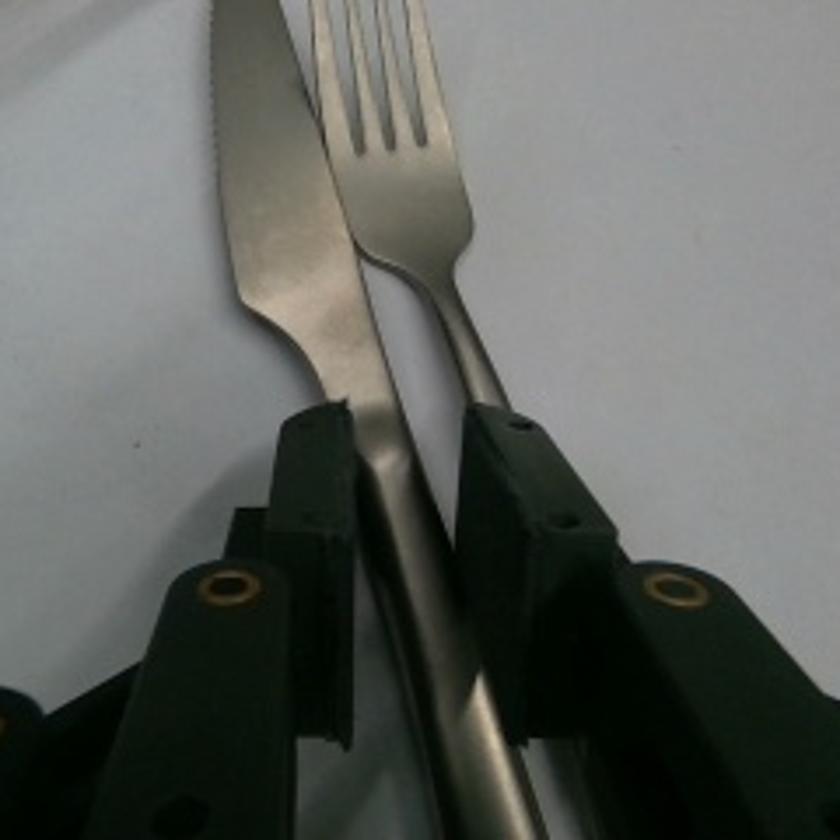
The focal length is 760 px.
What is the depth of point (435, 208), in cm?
13.4
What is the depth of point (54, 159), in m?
0.14
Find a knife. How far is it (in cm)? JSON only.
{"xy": [295, 267], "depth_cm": 12.6}
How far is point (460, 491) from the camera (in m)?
0.09
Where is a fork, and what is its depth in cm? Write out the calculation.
Pixel: (397, 176)
Edge pixels: (347, 218), (463, 192)
Size in the image = sqrt((463 - 347)^2 + (218 - 192)^2) = 119 px
Actual size ≈ 2.2 cm
Distance from the camera = focal length * actual size / size in the image = 760 * 2.2 / 119 = 14.1 cm
